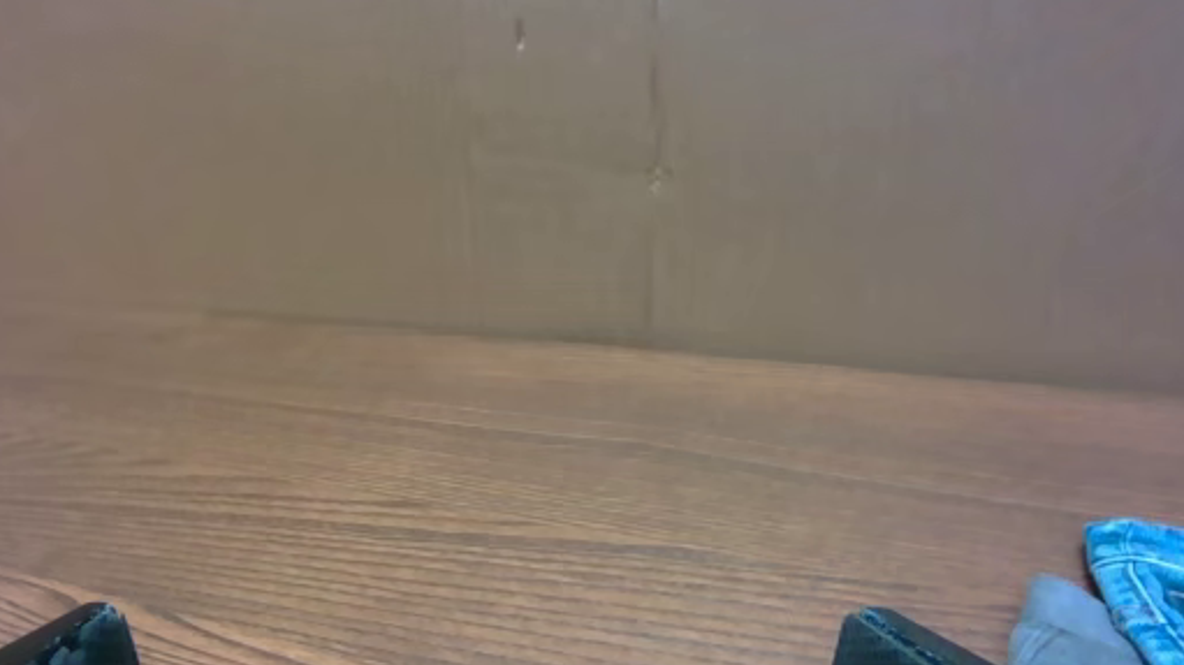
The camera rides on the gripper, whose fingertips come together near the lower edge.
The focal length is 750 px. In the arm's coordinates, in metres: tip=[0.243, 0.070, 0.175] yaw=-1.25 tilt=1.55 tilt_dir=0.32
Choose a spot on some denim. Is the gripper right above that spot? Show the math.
Denim: pixel (1161, 566)
Going straight down, the gripper lands: below the image
Error right in the image ~ 0.294 m
Error up in the image ~ 0.193 m
Image right, in the arm's axes = (cos(yaw), sin(yaw)) = (cos(-1.25), sin(-1.25)) = (0.315, -0.949)
Image up, in the arm's axes = (-sin(yaw), cos(yaw)) = (0.949, 0.315)
Move = error right * image right + error up * image up = 0.294 * (0.315, -0.949) + 0.193 * (0.949, 0.315) = (0.276, -0.218) m
Goal = tip + move = (0.243, 0.070) + (0.276, -0.218) = (0.519, -0.148) m
Distance to move = sqrt(0.276**2 + (-0.218)**2) = 0.352 m
Lined up (within 0.02 m)? 0.352 >= 0.02, so no
